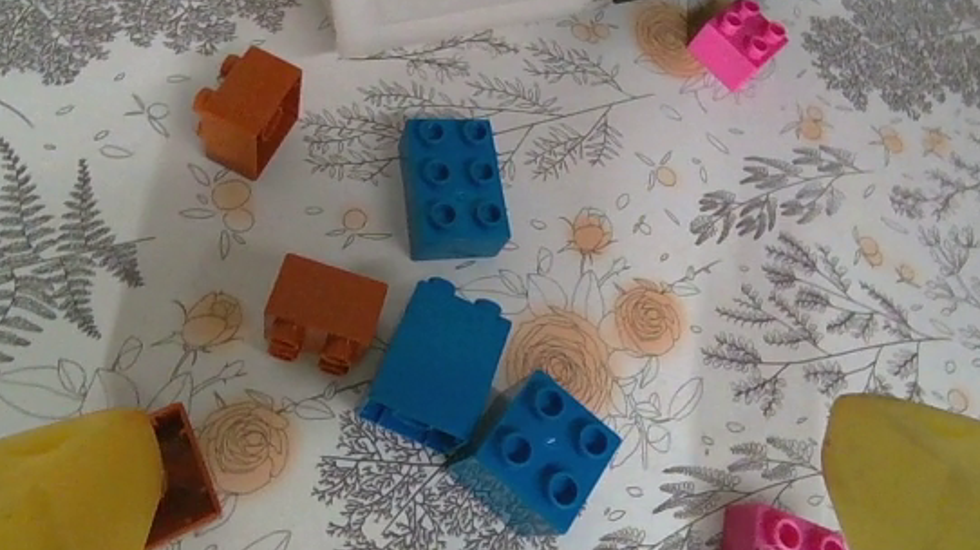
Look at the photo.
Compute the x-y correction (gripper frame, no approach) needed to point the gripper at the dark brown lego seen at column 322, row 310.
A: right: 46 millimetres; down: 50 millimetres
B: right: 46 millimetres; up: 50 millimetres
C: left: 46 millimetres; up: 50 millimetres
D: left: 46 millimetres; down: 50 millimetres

D

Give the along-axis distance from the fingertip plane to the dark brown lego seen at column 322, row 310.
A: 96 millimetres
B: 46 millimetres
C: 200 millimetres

A

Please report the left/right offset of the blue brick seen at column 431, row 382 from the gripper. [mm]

left: 15 millimetres

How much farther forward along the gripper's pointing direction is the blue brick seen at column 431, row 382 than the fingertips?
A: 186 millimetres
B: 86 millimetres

B

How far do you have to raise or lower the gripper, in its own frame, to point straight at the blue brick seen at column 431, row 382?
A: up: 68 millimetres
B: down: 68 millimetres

B

